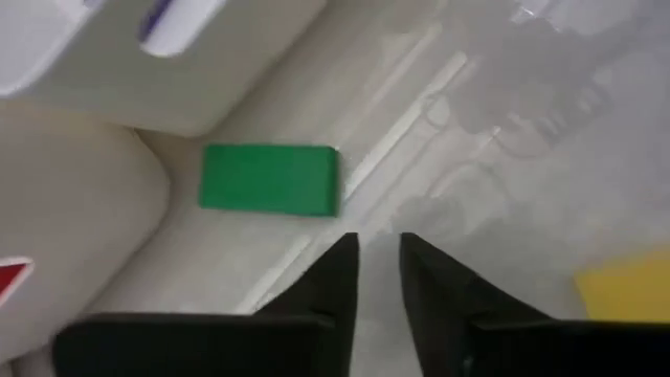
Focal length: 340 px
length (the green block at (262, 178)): 6.2 centimetres.
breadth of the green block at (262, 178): 2.8 centimetres.
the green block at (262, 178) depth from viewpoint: 14.3 centimetres.
